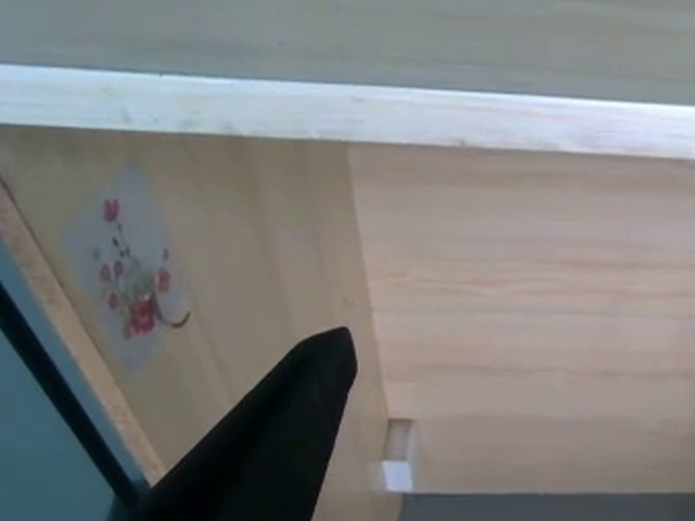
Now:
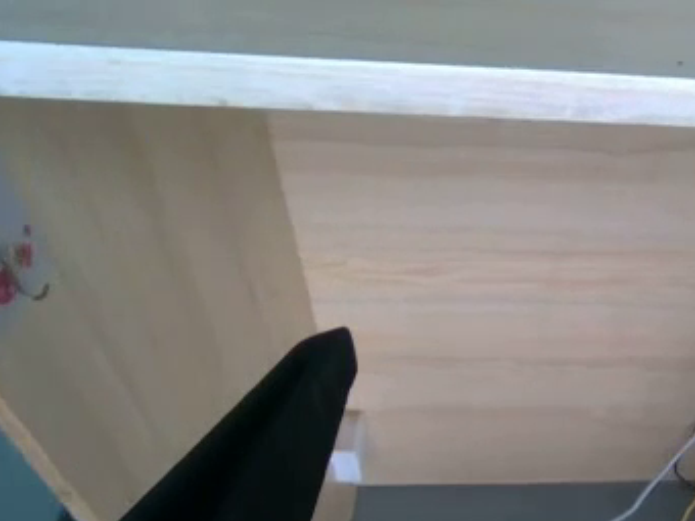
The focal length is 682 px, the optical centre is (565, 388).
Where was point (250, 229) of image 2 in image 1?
[332, 243]
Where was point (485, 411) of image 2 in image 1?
[538, 423]
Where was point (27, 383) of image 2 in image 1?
[161, 414]
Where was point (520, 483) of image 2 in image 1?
[566, 494]
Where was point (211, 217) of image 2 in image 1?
[304, 232]
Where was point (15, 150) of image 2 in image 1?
[160, 174]
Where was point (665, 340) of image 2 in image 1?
out of view
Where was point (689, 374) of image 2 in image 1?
out of view
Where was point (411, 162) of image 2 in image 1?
[488, 174]
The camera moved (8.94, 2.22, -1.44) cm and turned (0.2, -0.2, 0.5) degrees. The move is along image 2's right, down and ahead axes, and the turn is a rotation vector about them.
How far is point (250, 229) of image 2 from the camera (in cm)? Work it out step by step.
Same point in image 1: (332, 243)
Lens distortion: small
Without the rotation = (332, 243) rotated by (-0.2, 0.2, -0.5) degrees = (334, 248)
Parallax in x = 334 - 250 = 84 px
Pixels from centre = 334 - 565 = -231 px
Depth = (focal length * move right - pixels from centre * move ahead) / parallax = (682 * 8.94 - (-231) * (-1.44)) / 84 = (6097.08 - 332.64) / 84 = 5764.44 / 84 = 68.6 cm
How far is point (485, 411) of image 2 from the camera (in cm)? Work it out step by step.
Same point in image 1: (538, 423)
Lens distortion: small
Without the rotation = (538, 423) rotated by (-0.2, 0.2, -0.5) degrees = (541, 426)
Parallax in x = 541 - 485 = 56 px
Pixels from centre = 541 - 565 = -24 px
Depth = (focal length * move right - pixels from centre * move ahead) / parallax = (682 * 8.94 - (-24) * (-1.44)) / 56 = (6097.08 - 34.56) / 56 = 6062.52 / 56 = 108.3 cm
